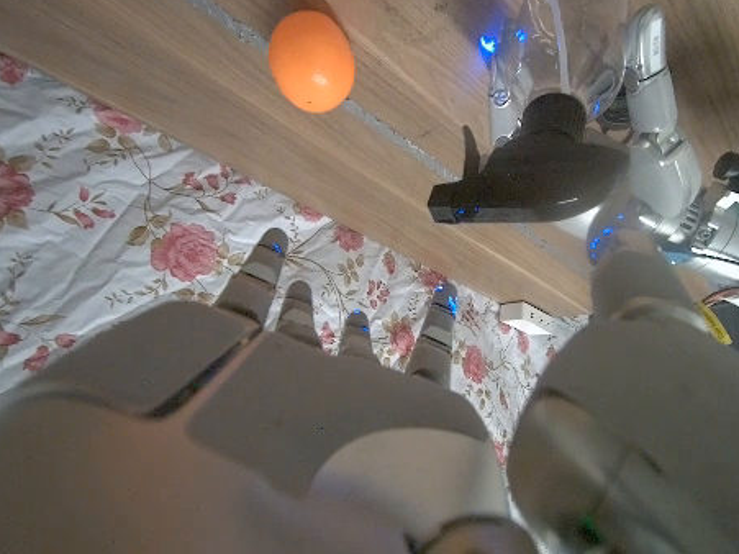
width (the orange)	69 millimeters
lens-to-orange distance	298 millimeters
